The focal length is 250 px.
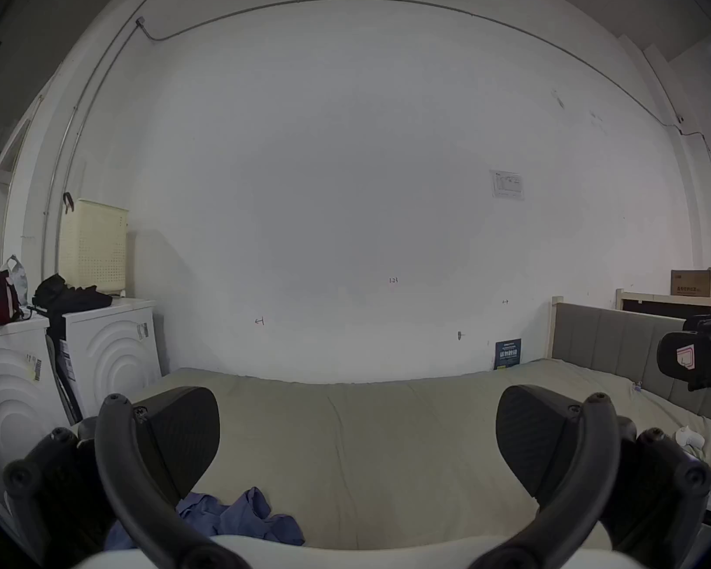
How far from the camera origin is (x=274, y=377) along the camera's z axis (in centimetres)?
115.6

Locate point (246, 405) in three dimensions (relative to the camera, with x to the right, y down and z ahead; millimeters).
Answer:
(-406, 458, 811)

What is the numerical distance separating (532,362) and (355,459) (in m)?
1.137

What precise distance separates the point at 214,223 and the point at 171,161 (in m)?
0.573

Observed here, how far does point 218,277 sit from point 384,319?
0.853 meters

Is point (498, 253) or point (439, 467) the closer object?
point (439, 467)

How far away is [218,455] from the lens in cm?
50.5

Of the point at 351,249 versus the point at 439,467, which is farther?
the point at 351,249

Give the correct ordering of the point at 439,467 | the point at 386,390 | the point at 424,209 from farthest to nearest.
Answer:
the point at 424,209 → the point at 386,390 → the point at 439,467

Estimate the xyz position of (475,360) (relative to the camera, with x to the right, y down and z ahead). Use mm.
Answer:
(620, 406, 1160)

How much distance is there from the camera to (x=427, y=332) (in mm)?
1152

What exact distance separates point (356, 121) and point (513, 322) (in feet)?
4.454

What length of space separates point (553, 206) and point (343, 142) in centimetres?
127.5

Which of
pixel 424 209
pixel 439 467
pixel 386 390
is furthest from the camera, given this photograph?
pixel 424 209

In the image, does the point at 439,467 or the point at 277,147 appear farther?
the point at 277,147

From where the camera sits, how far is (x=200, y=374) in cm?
101.0

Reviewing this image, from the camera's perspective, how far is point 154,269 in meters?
1.133

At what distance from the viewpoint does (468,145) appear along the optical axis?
1108mm

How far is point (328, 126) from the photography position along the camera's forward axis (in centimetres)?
110.8

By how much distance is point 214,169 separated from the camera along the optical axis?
1.110m

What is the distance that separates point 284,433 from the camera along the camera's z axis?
662mm

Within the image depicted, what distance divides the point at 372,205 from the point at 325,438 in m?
0.977

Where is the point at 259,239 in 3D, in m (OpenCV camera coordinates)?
(-0.464, -0.215, 1.130)
